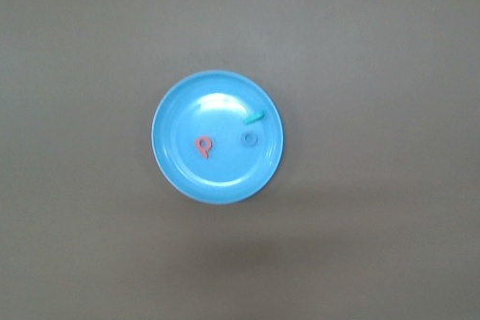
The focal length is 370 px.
The estimated width of the blue plate is 19.6 cm.
